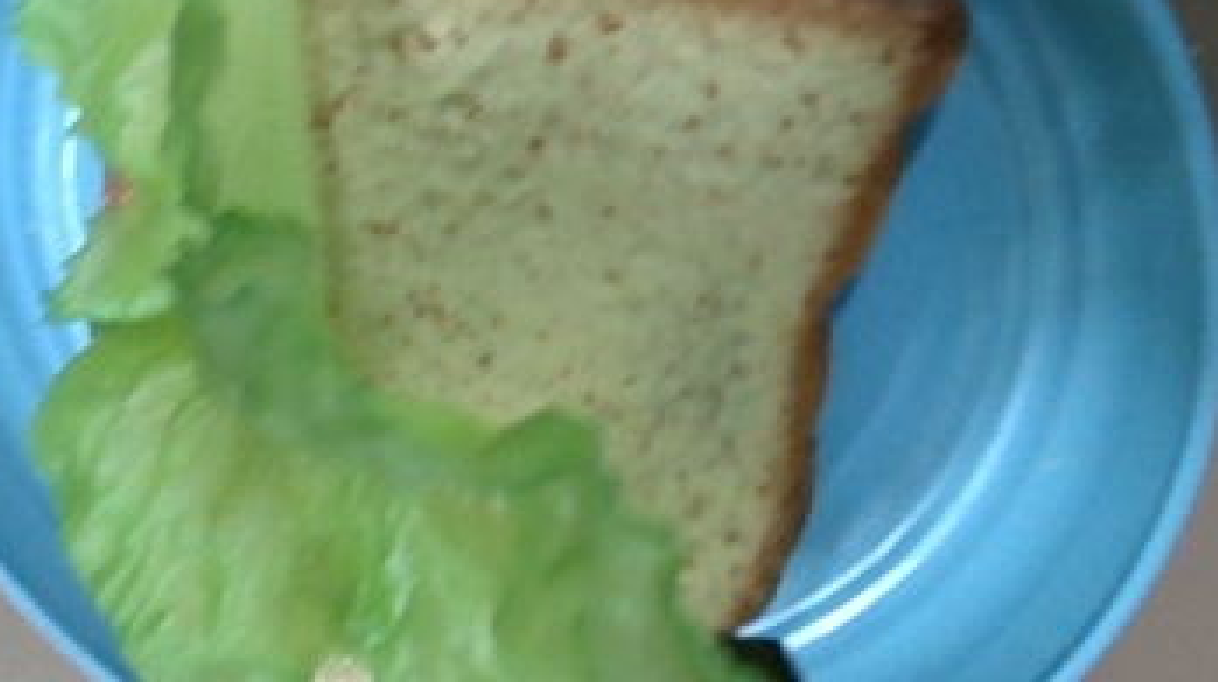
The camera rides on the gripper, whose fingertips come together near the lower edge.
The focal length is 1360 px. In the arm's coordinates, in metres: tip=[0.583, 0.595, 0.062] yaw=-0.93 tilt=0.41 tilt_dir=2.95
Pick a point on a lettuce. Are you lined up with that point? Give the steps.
Lettuce: pixel (274, 519)
Where the gripper would land: (360, 676)
Offset right in the picture ≈ -0.012 m
Offset up in the picture ≈ 0.017 m
Picture right, in the arm's axes = (cos(yaw), sin(yaw)) = (cos(-0.93), sin(-0.93)) = (0.598, -0.802)
Picture up, in the arm's axes = (-sin(yaw), cos(yaw)) = (0.802, 0.598)
Move = offset right × picture right + offset up × picture up = -0.012 × (0.598, -0.802) + 0.017 × (0.802, 0.598) = (0.006, 0.020) m
Goal = tip + move = (0.583, 0.595) + (0.006, 0.020) = (0.589, 0.615) m
Length of the move = √(0.006² + 0.020²) = 0.021 m
Lined up (within 0.02 m)? 0.021 ≥ 0.02, so no
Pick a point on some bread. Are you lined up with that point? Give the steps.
Bread: pixel (617, 145)
Where the gripper would land: (360, 676)
Offset right in the picture ≈ 0.021 m
Offset up in the picture ≈ 0.055 m
Picture right, in the arm's axes = (cos(yaw), sin(yaw)) = (cos(-0.93), sin(-0.93)) = (0.598, -0.802)
Picture up, in the arm's axes = (-sin(yaw), cos(yaw)) = (0.802, 0.598)
Move = offset right × picture right + offset up × picture up = 0.021 × (0.598, -0.802) + 0.055 × (0.802, 0.598) = (0.057, 0.016) m
Goal = tip + move = (0.583, 0.595) + (0.057, 0.016) = (0.640, 0.611) m
Length of the move = √(0.057² + 0.016²) = 0.059 m
Lined up (within 0.02 m)? 0.059 ≥ 0.02, so no
